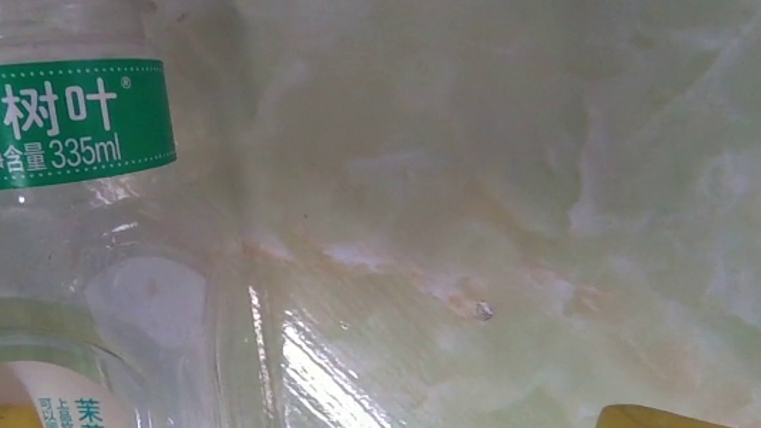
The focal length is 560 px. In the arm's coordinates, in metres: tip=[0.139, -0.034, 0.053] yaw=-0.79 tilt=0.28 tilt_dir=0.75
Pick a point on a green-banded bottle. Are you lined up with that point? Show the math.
Green-banded bottle: pixel (51, 241)
Where the gripper would land: (312, 303)
Error right in the image: about -0.043 m
Error up in the image: about 0.027 m
Image right, in the arm's axes = (cos(yaw), sin(yaw)) = (cos(-0.79), sin(-0.79)) = (0.704, -0.710)
Image up, in the arm's axes = (-sin(yaw), cos(yaw)) = (0.710, 0.704)
Move = error right * image right + error up * image up = -0.043 * (0.704, -0.710) + 0.027 * (0.710, 0.704) = (-0.011, 0.050) m
Goal = tip + move = (0.139, -0.034) + (-0.011, 0.050) = (0.128, 0.016) m
Length of the move = sqrt((-0.011)^2 + 0.050^2) = 0.051 m
Lined up (within 0.02 m)? 0.051 >= 0.02, so no
